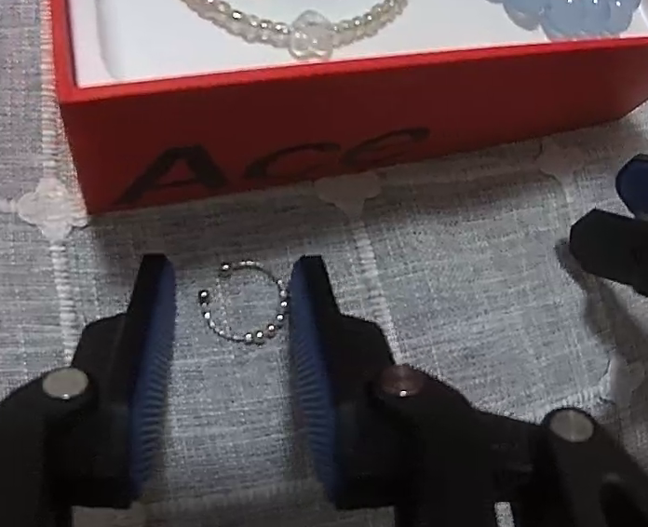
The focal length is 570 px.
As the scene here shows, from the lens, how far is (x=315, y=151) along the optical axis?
0.390 ft

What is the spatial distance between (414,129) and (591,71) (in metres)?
0.046

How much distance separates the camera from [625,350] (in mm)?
157

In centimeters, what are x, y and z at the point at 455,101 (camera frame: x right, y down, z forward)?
(2.8, -3.2, 11.3)

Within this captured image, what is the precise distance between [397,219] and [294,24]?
5.7cm

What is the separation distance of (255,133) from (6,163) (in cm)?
6.4

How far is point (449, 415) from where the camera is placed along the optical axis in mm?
78

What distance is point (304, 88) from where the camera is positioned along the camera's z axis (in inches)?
3.47

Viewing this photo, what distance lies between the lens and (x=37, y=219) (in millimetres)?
118

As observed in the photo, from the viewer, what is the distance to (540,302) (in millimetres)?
152

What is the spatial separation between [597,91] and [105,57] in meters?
0.123

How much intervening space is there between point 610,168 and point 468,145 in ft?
0.199

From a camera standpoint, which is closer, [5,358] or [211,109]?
[211,109]

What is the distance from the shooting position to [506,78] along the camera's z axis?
4.29 inches

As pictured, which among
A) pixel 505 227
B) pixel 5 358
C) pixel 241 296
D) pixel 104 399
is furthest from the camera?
pixel 505 227

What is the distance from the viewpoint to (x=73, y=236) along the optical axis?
0.120 meters

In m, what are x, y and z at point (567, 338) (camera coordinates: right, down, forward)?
(0.069, 0.024, 0.152)

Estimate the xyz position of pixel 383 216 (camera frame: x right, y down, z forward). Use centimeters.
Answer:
(1.5, -1.1, 14.4)

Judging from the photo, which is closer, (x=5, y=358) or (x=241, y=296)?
(x=5, y=358)

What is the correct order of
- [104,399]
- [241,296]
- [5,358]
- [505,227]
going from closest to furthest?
[104,399] < [5,358] < [241,296] < [505,227]

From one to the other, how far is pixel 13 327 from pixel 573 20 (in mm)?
154

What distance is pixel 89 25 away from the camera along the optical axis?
0.289ft
